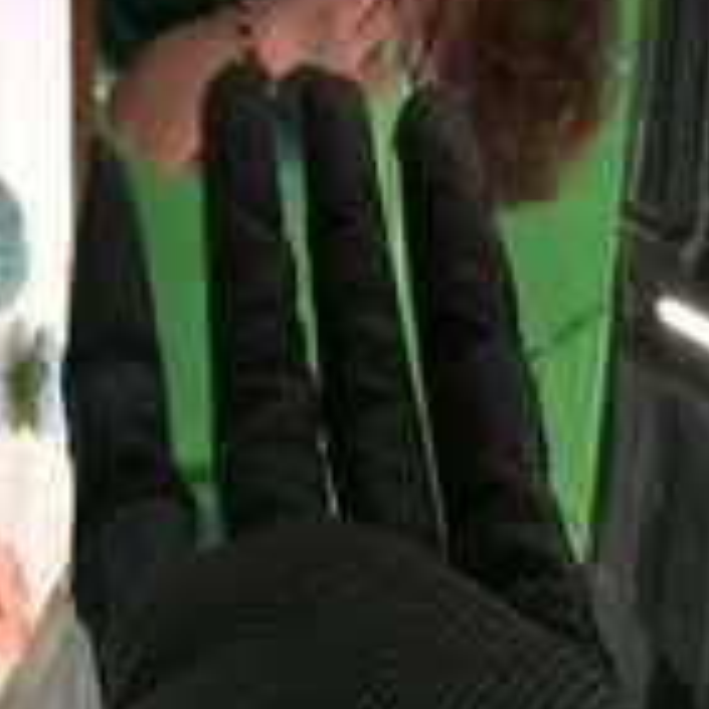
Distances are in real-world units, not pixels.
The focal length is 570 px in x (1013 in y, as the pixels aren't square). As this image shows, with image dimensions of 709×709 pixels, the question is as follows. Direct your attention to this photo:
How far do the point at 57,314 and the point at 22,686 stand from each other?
0.15 m

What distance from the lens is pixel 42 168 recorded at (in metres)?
0.40

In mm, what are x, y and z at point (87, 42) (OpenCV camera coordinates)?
(-235, -154, 477)

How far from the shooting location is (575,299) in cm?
156.7

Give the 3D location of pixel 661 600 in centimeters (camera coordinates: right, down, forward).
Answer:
(140.0, 62.9, 272.8)

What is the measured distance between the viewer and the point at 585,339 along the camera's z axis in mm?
1584

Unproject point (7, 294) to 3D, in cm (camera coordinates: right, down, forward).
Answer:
(-20.2, -2.0, 31.8)

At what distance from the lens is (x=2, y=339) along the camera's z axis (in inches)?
13.92

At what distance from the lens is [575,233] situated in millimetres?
1548

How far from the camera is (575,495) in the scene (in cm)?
163.8

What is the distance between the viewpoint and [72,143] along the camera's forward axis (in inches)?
17.84

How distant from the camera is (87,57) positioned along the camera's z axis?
47.8 centimetres

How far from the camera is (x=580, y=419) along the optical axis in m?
1.61
